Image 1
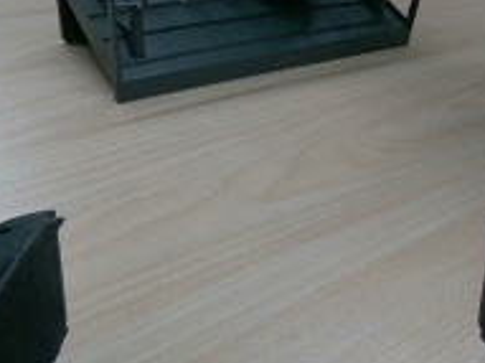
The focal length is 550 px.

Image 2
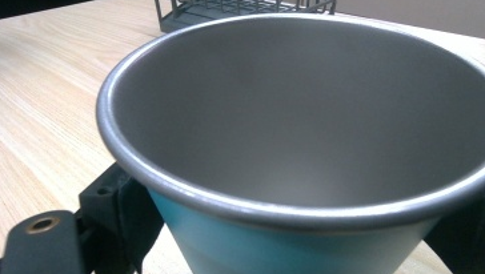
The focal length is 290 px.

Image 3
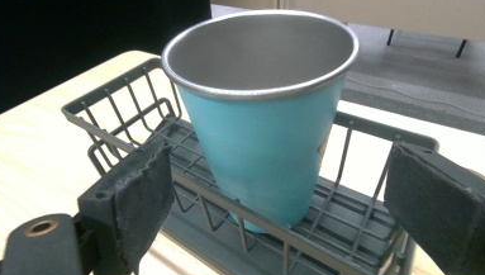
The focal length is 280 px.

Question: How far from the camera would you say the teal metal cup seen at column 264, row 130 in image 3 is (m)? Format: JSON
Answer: {"estimate_m": 0.107}

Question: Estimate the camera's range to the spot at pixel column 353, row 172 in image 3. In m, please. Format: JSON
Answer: {"estimate_m": 0.265}

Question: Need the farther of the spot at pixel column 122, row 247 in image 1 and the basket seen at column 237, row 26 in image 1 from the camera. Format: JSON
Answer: {"estimate": "basket seen at column 237, row 26 in image 1"}

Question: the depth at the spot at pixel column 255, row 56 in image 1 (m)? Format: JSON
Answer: {"estimate_m": 0.344}

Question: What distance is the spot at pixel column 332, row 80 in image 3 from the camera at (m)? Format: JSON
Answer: {"estimate_m": 0.097}

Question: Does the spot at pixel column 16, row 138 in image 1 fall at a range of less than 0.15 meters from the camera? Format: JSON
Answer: {"estimate": false}

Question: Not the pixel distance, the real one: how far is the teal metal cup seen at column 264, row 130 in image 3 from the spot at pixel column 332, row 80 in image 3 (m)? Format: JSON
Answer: {"estimate_m": 0.031}

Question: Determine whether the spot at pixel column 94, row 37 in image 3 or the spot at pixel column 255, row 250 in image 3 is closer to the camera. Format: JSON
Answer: {"estimate": "spot at pixel column 255, row 250 in image 3"}

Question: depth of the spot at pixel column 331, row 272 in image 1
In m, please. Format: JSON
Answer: {"estimate_m": 0.215}

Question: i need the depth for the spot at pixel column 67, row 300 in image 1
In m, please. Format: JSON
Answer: {"estimate_m": 0.191}

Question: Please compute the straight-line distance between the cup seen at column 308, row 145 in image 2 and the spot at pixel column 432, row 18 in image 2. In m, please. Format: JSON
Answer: {"estimate_m": 1.695}

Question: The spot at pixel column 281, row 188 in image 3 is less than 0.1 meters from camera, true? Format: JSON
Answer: {"estimate": false}

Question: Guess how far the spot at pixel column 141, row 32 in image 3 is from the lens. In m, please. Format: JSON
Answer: {"estimate_m": 1.110}

